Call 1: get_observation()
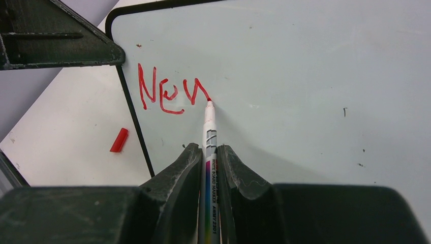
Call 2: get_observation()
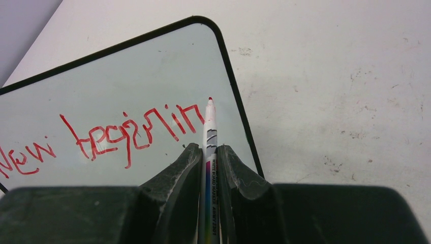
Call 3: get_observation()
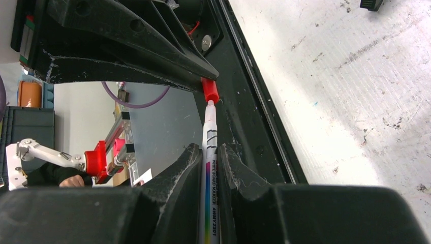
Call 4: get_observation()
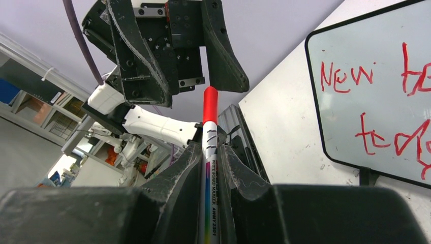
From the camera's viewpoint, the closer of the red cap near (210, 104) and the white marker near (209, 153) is the white marker.
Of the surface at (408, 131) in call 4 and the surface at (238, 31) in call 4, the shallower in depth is the surface at (408, 131) in call 4.
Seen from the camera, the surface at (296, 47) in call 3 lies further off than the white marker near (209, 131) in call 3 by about 12.8 cm.
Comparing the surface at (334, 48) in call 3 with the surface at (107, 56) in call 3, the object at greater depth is the surface at (334, 48) in call 3.
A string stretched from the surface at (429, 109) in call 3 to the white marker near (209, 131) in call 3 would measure 18.6 cm.
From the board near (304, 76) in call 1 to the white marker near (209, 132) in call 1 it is 7.9 cm.
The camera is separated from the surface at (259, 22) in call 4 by 68.7 cm.
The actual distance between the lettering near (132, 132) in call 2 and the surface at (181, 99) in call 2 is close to 6.3 cm.
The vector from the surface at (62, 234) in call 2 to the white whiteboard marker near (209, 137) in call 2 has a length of 11.9 cm.
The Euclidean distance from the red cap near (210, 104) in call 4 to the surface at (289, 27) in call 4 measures 64.9 cm.
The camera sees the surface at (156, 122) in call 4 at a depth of 55.5 cm.
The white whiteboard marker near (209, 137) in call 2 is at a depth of 14.6 cm.
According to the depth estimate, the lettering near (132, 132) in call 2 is 22.4 cm from the camera.
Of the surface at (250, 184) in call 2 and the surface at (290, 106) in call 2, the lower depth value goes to the surface at (250, 184) in call 2.
